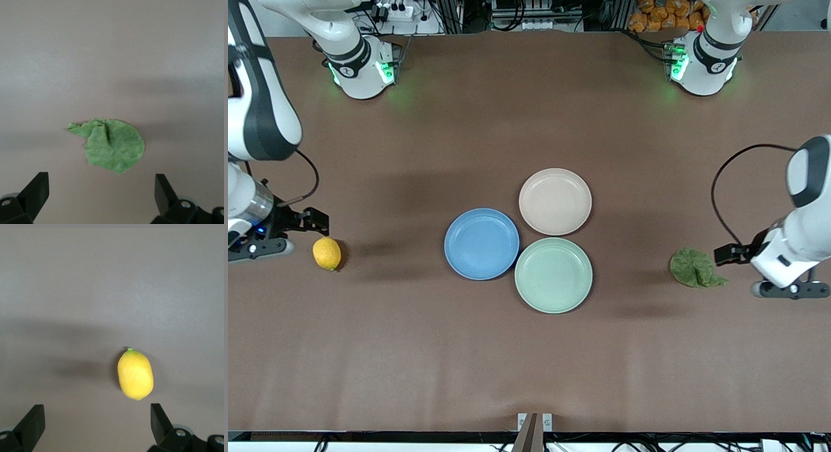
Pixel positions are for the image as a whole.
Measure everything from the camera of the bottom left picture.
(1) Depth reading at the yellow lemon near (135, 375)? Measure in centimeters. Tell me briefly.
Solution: I'd say 28.4 cm.
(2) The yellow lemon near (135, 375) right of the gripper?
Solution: Yes
